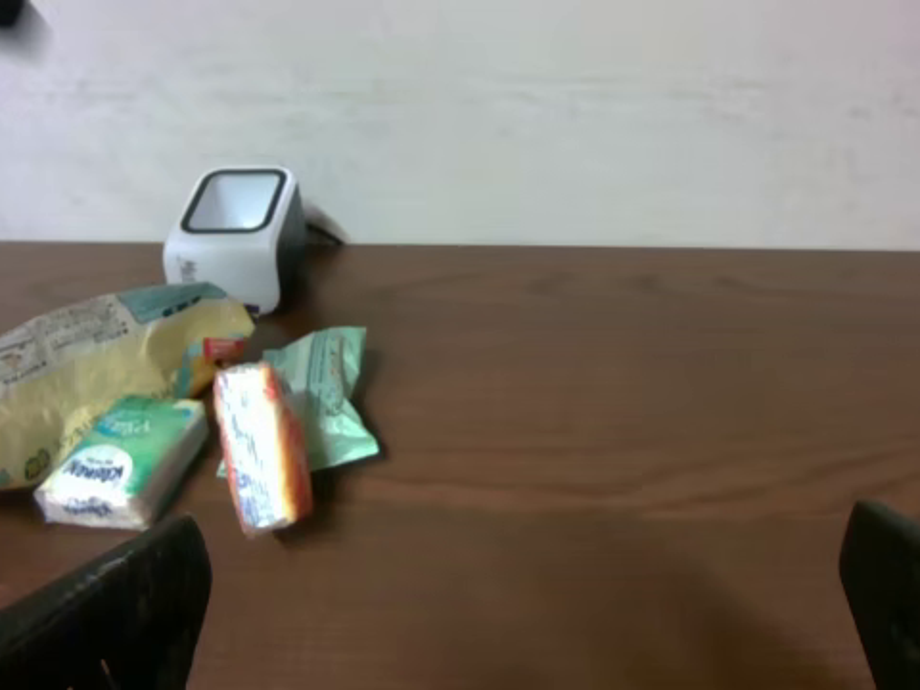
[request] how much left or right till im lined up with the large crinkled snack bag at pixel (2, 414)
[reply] 25.5 centimeters left.
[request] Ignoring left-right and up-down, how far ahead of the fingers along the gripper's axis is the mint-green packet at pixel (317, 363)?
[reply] About 26.1 centimeters.
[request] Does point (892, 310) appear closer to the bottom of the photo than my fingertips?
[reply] No.
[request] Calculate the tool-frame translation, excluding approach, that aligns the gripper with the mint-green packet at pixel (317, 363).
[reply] 11.9 centimeters left and 9.5 centimeters down.
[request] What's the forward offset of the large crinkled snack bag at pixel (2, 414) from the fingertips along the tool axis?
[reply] About 19.0 centimeters.
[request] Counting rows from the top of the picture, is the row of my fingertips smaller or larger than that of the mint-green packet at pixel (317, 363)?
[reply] Larger.
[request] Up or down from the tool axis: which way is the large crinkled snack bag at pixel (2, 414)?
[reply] Down.
